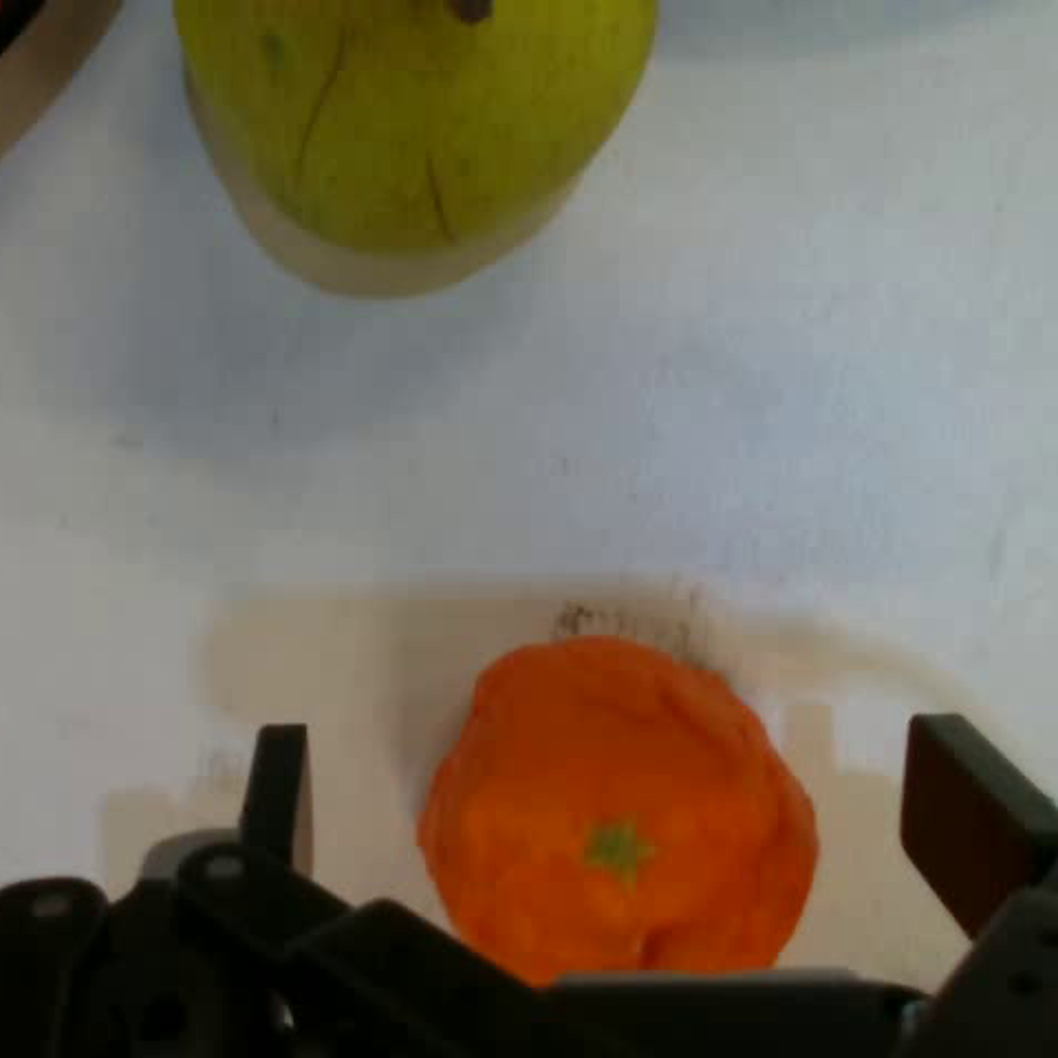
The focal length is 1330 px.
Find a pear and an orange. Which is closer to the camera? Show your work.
Pear: pixel (411, 122), depth ≈ 18.3 cm
Orange: pixel (618, 807), depth ≈ 20.4 cm
Comparison: 18.3 < 20.4
Closer to the camera: pear
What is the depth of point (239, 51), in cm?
18.8
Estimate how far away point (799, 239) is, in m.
0.240
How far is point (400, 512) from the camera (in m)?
0.250
